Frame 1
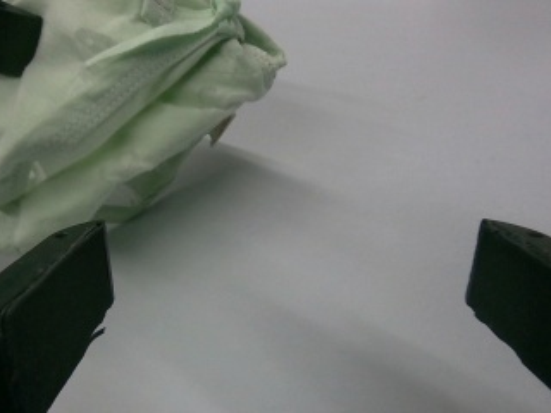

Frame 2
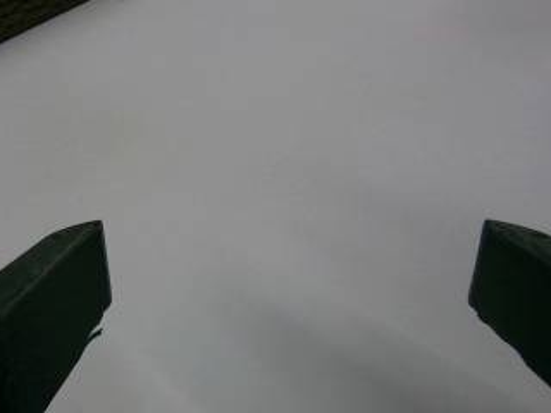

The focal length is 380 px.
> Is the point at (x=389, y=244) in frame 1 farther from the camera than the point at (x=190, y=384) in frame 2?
Yes.
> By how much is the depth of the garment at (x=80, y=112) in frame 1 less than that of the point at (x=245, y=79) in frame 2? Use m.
0.131
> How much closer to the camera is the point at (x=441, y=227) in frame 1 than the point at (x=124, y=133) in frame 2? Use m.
0.065
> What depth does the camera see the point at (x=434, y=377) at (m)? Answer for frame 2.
0.120
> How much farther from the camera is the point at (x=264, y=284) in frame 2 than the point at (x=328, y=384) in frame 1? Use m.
0.025
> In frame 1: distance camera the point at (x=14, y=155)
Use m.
0.121
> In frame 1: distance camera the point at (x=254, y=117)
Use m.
0.231
